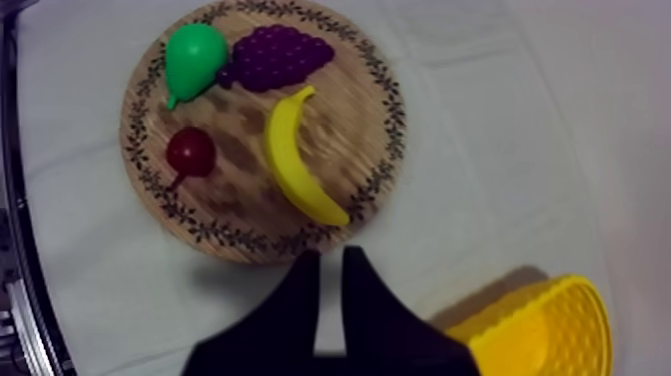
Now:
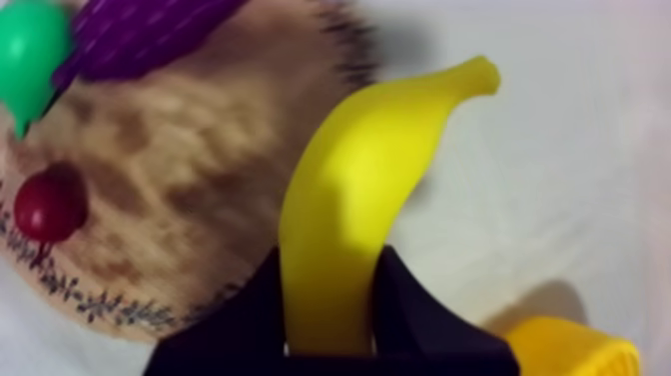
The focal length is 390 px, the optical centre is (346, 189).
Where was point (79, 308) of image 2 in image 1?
[190, 231]
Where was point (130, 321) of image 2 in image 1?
[231, 244]
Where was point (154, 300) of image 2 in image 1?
[253, 230]
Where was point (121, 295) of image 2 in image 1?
[227, 225]
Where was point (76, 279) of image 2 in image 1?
[193, 210]
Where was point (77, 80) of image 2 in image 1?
[219, 86]
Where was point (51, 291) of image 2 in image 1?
[168, 216]
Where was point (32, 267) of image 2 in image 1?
[157, 197]
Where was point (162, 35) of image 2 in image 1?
[291, 63]
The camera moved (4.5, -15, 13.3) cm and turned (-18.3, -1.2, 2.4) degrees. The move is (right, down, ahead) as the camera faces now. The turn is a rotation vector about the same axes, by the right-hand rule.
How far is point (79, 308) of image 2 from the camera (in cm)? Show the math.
Match in image 1: (190, 231)
Lens distortion: too large to triangulate
Estimated depth ≈ 21.8 cm
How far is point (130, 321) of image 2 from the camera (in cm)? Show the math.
Match in image 1: (231, 244)
Lens distortion: too large to triangulate
Estimated depth ≈ 22.8 cm
